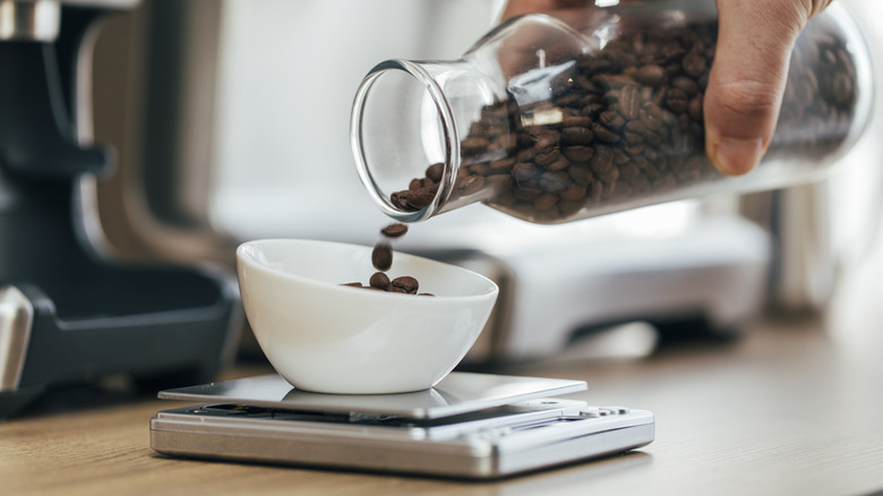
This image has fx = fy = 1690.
est. length of the digital kitchen scale at (399, 426) ... 6.3 inches.
the digital kitchen scale at (399, 426) z-depth ... 20.9 inches.
